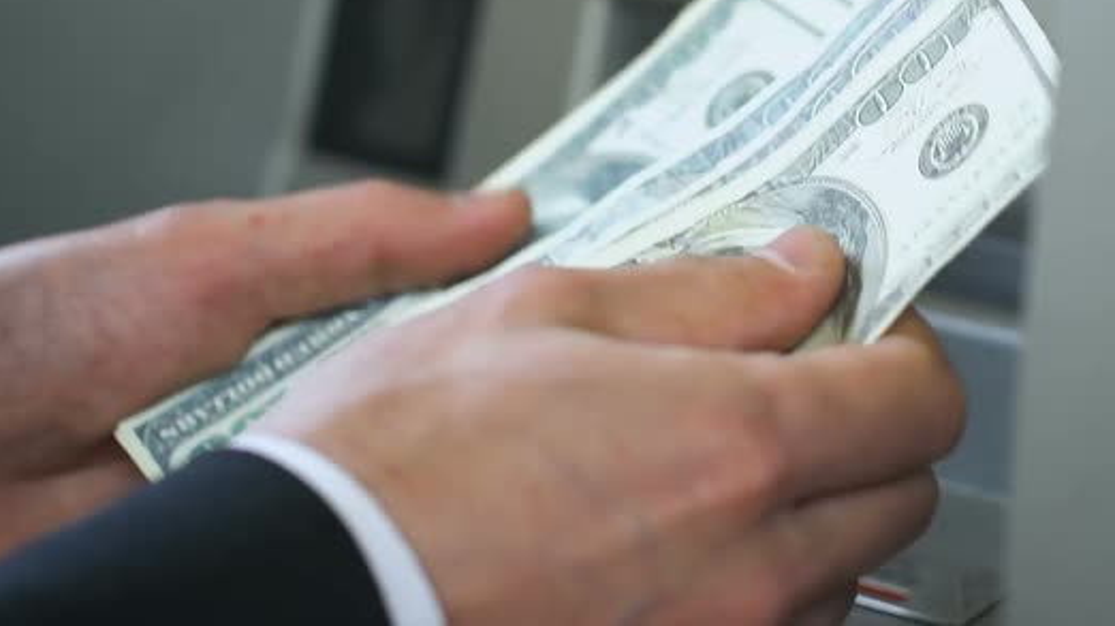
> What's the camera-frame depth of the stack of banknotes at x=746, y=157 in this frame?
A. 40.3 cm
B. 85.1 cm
A
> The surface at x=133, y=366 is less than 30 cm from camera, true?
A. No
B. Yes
A
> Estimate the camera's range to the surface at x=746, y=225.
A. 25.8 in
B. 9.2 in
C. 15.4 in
C
